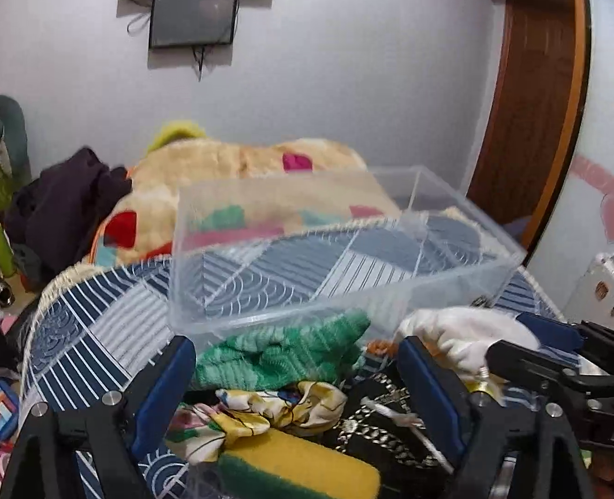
**Question:** Is a floral scrunchie in the frame? True or false?
**Answer:** true

**Question:** Can you see a green knit cloth? True or false?
**Answer:** true

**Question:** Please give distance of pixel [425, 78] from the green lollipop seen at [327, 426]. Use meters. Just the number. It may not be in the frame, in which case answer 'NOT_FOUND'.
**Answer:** NOT_FOUND

**Question:** Tell me the distance from the camera to the tan blanket seen at [245, 167]. Use meters. Just the number. It may not be in the frame, in which case answer 'NOT_FOUND'.
**Answer:** 0.672

**Question:** Using depth, how far is pixel [442, 347] from the yellow-green sponge seen at [300, 474]? Use meters. Just the number. It may not be in the frame, in which case answer 'NOT_FOUND'.
**Answer:** 0.095

**Question:** Say the depth of pixel [346, 333]. Use meters. Just the number.
**Answer:** 0.126

